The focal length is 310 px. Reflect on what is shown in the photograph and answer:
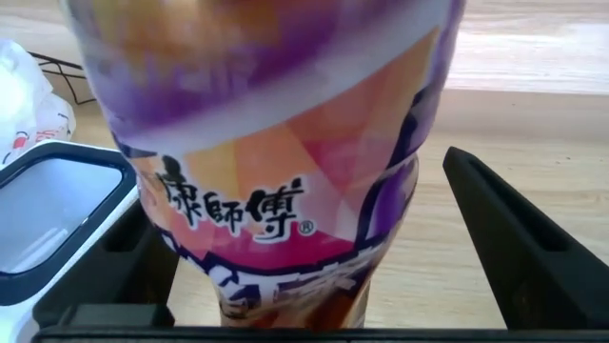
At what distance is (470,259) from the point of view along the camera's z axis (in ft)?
0.685

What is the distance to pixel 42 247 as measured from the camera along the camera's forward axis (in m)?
0.142

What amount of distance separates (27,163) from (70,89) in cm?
31.5

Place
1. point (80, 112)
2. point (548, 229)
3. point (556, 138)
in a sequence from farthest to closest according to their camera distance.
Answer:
point (80, 112), point (556, 138), point (548, 229)

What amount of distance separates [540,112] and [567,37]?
0.085m

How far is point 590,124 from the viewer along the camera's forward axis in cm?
34.7

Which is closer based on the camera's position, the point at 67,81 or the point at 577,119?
the point at 577,119

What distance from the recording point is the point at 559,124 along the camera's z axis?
0.347 metres

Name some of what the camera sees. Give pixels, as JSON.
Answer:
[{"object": "bottle", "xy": [284, 143]}]

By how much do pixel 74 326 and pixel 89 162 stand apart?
160mm

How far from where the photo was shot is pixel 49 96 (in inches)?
11.93

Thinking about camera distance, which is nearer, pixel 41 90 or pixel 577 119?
pixel 41 90

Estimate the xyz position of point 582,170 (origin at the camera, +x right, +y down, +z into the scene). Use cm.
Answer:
(25.9, -0.2, 28.6)

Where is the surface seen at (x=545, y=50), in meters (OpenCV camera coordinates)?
(0.282, -0.141, 0.359)

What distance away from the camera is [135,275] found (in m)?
0.070

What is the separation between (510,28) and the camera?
347 millimetres

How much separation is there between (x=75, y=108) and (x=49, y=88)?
0.373 feet

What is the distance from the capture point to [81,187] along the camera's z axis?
17.1 centimetres
